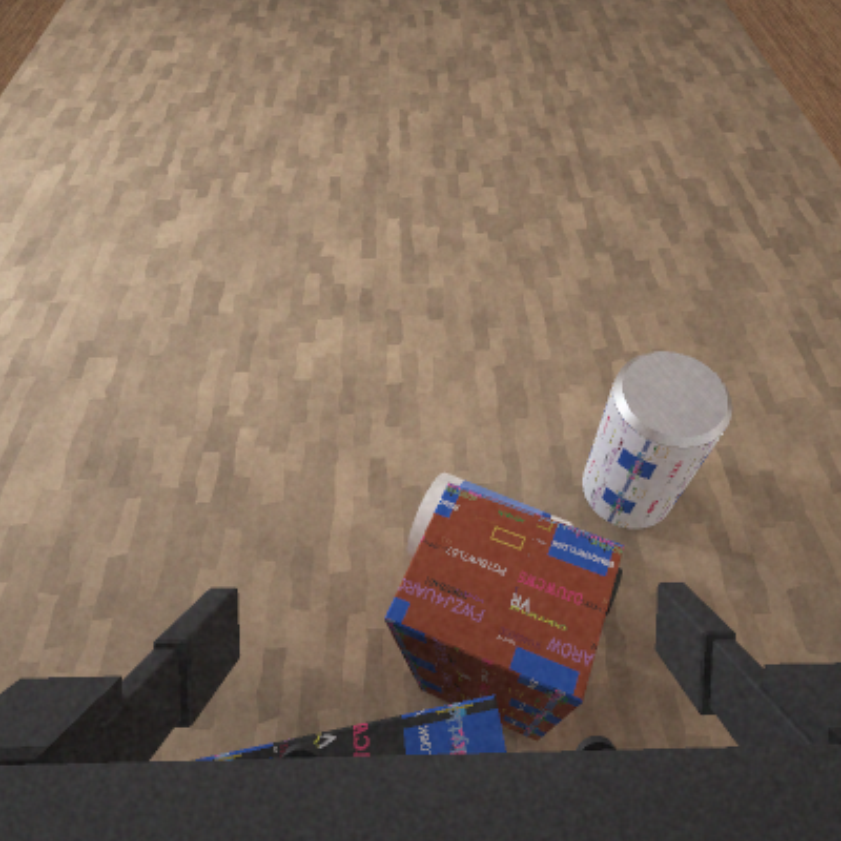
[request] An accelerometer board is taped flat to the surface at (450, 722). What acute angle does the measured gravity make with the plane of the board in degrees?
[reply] 90°
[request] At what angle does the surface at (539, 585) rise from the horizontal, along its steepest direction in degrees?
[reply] 0°
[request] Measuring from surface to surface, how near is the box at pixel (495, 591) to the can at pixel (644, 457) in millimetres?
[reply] 86 millimeters
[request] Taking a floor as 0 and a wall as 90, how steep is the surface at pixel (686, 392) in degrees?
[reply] 0°
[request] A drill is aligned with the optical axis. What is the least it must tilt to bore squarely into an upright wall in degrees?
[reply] 57°
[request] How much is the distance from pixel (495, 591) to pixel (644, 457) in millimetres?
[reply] 148 millimeters
